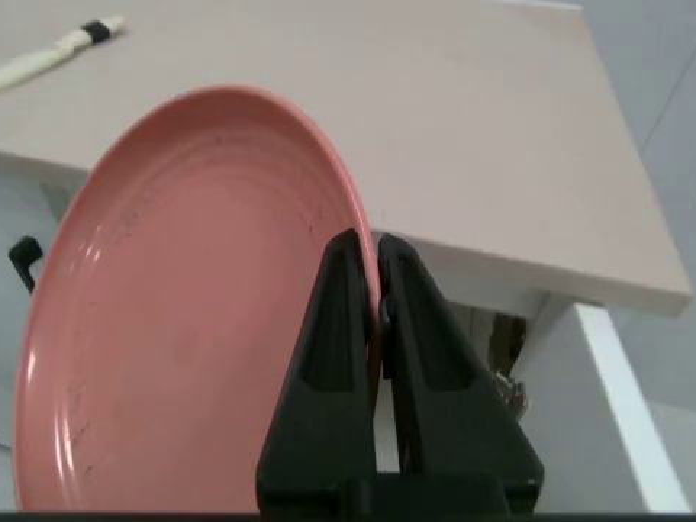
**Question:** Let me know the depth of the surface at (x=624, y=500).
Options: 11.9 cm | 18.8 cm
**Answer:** 18.8 cm

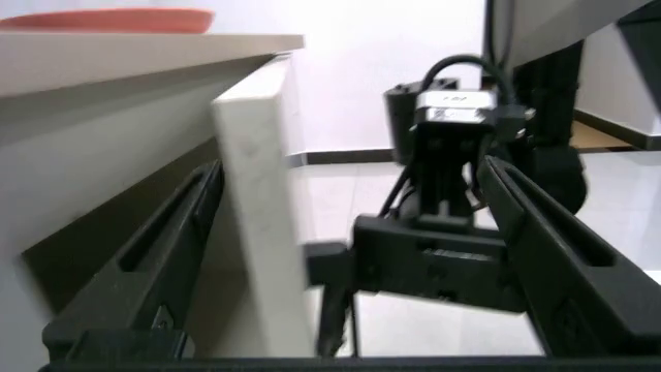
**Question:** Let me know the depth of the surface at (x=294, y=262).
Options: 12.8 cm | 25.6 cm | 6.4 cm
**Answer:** 12.8 cm

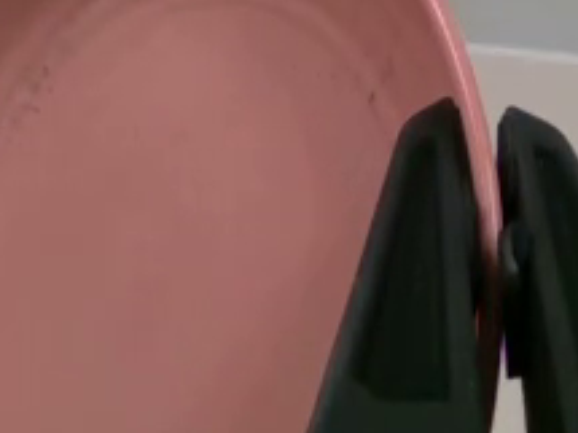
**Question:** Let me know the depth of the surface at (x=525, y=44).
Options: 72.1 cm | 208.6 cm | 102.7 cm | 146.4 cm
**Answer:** 72.1 cm

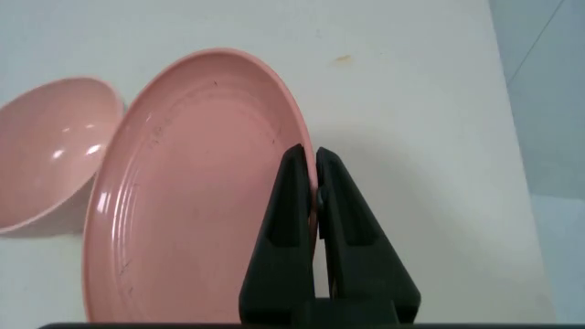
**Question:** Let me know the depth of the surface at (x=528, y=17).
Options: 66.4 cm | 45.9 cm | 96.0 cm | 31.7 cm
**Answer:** 45.9 cm

